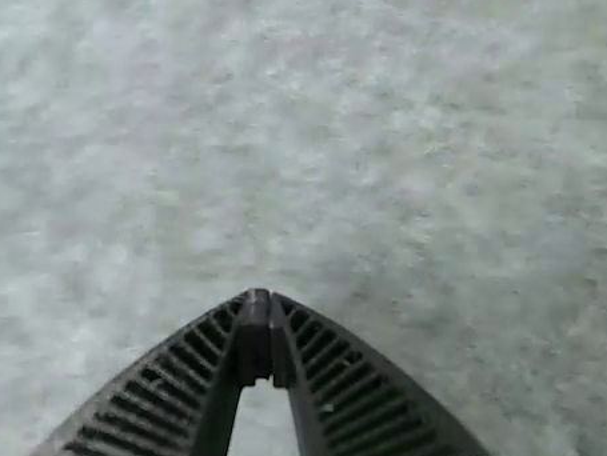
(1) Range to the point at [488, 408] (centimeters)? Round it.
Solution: 13 cm
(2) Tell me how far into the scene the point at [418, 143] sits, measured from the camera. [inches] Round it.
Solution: 6 in
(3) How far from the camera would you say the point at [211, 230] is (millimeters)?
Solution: 152 mm
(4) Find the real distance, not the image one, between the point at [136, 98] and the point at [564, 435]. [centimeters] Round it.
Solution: 13 cm
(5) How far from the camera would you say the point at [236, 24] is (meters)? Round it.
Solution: 0.16 m
